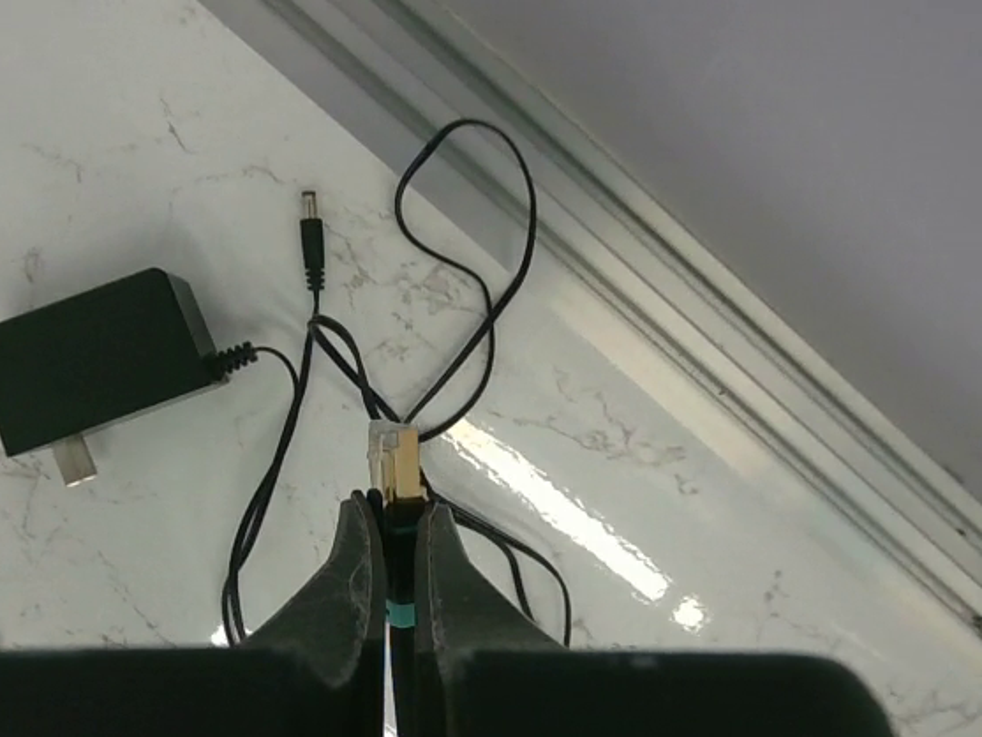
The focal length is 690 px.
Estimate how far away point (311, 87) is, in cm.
25.4
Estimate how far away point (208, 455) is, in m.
0.262
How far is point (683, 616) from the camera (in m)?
0.281
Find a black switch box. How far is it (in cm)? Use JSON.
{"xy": [90, 360], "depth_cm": 22.6}
